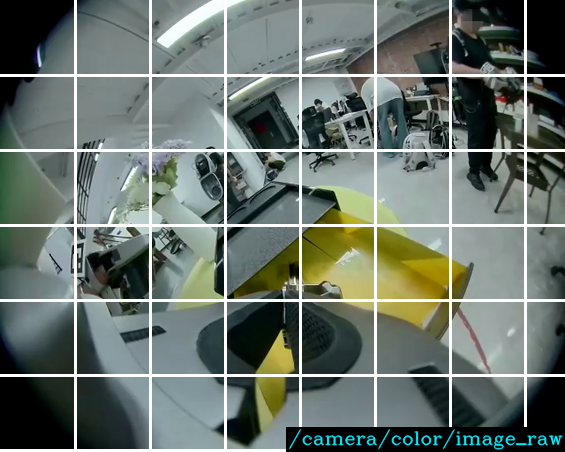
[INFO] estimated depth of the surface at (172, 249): 278.5 cm
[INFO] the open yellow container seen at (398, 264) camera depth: 13.1 cm
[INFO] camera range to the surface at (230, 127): 322.9 cm
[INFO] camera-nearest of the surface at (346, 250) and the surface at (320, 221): the surface at (346, 250)
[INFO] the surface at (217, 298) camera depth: 25.9 cm
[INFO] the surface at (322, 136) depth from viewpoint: 224.6 cm
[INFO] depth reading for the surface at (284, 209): 24.6 cm
